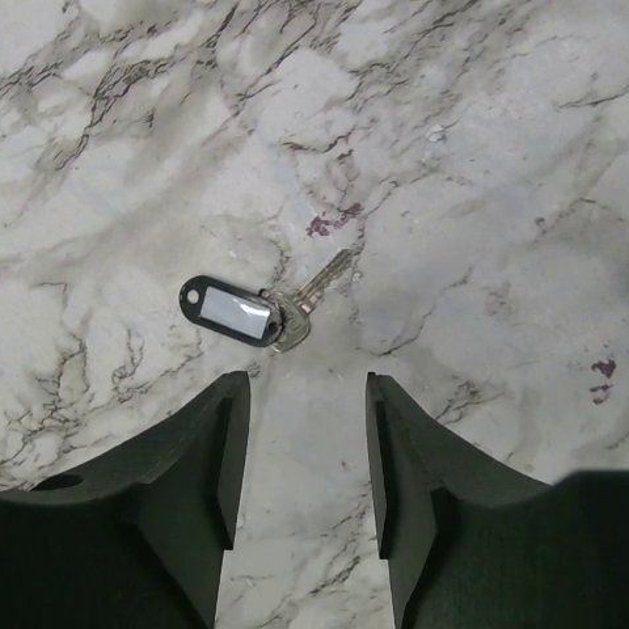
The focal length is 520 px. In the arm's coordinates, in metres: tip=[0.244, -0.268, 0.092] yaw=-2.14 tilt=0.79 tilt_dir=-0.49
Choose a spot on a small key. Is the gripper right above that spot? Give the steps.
Small key: at (295, 304)
Where the gripper would land: (328, 348)
Error right in the image ≈ -0.014 m
Error up in the image ≈ 0.018 m
Image right, in the arm's axes = (cos(yaw), sin(yaw)) = (cos(-2.14), sin(-2.14)) = (-0.539, -0.842)
Image up, in the arm's axes = (-sin(yaw), cos(yaw)) = (0.842, -0.539)
Move = error right · image right + error up · image up = -0.014 · (-0.539, -0.842) + 0.018 · (0.842, -0.539) = (0.023, 0.002) m
Target = tip + move = (0.244, -0.268) + (0.023, 0.002) = (0.267, -0.266) m
Distance to move = √(0.023² + 0.002²) = 0.023 m
Lined up (within 0.02 m)? 0.023 ≥ 0.02, so no
